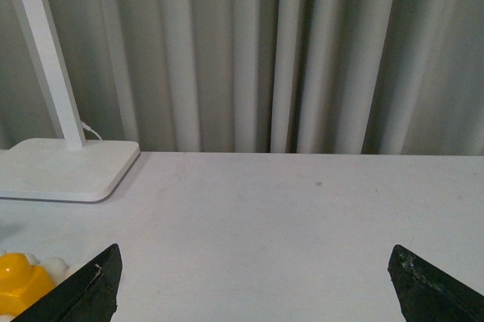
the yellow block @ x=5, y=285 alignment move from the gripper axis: Left: 0.163 m, down: 0.110 m
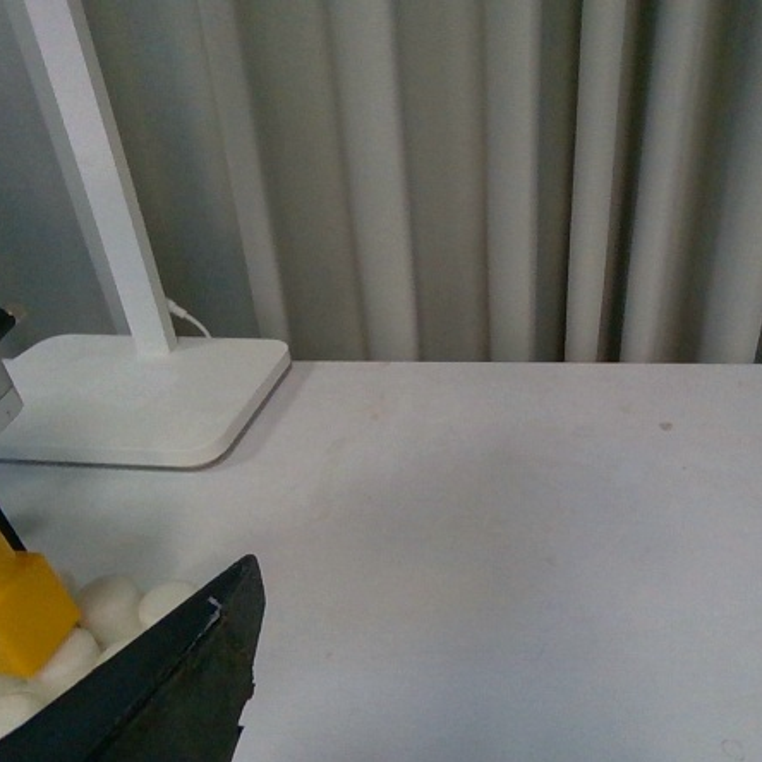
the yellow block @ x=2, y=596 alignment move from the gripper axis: Left: 0.172 m, down: 0.101 m
